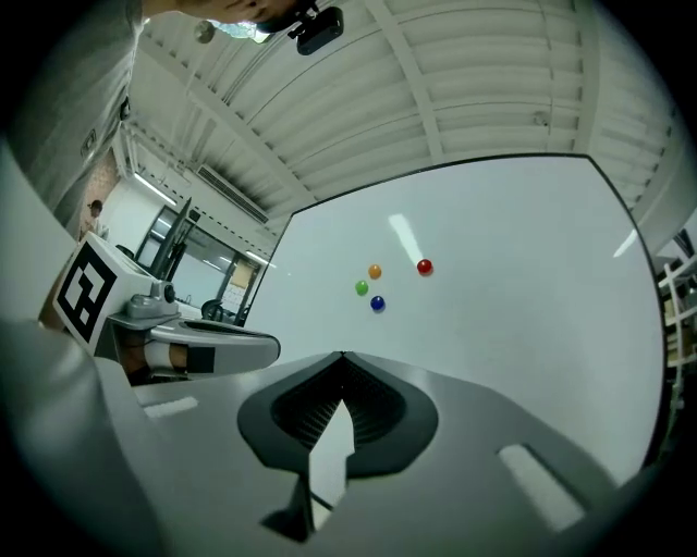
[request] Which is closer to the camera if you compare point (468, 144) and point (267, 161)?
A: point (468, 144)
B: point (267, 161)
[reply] A: point (468, 144)
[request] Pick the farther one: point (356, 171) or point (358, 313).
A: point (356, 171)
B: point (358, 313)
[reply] A: point (356, 171)
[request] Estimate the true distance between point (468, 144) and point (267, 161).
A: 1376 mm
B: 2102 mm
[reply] B: 2102 mm
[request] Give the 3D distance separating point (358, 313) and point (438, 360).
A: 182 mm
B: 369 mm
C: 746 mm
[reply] A: 182 mm
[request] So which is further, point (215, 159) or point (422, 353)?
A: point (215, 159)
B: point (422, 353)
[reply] A: point (215, 159)
